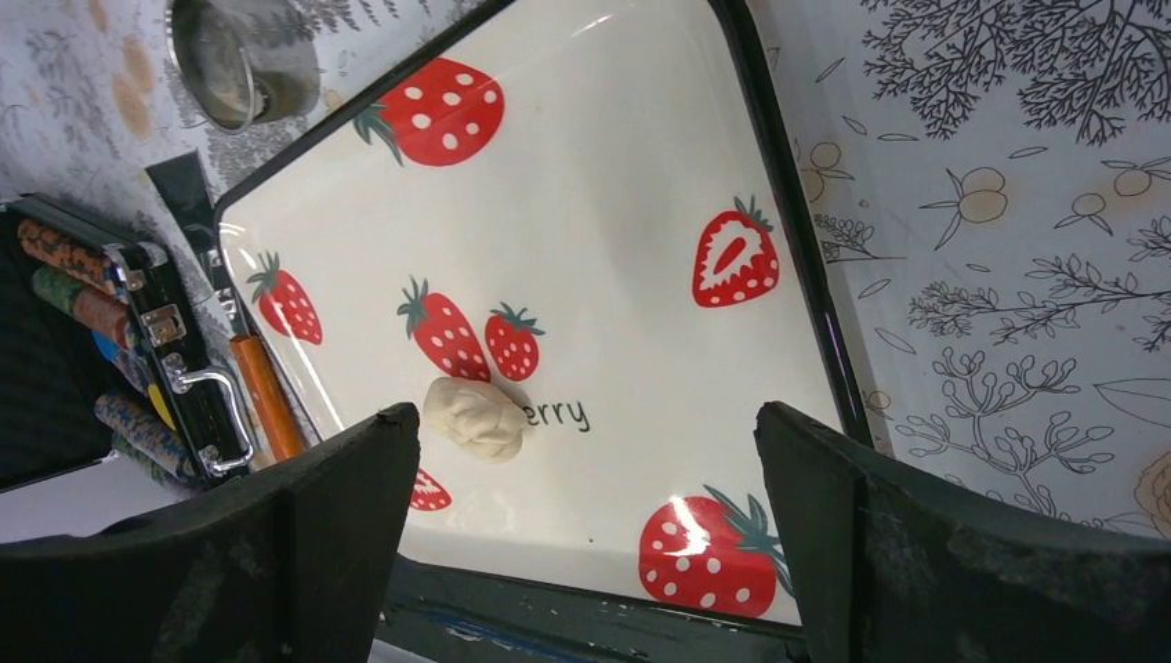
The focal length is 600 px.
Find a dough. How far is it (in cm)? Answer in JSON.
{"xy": [474, 415], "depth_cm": 28.1}
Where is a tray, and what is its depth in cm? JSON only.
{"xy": [489, 234], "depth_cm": 25.9}
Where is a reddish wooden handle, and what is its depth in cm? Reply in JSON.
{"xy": [278, 421], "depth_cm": 44.3}
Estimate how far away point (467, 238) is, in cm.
26.6
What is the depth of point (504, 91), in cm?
22.2
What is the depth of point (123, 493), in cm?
73.6
